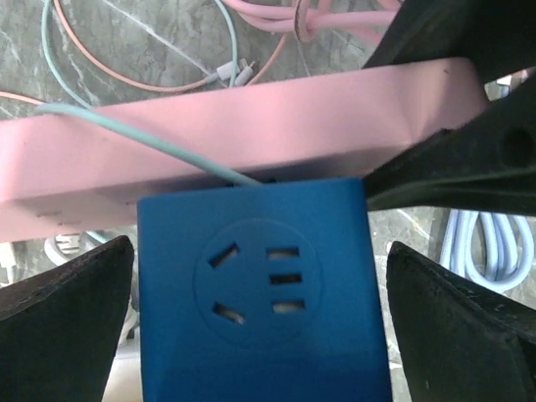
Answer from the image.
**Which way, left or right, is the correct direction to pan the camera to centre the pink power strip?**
left

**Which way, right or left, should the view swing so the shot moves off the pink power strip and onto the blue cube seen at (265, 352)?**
right

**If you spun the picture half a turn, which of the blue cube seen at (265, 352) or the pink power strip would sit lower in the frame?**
the pink power strip

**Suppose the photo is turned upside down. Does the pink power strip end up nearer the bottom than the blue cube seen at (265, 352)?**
yes

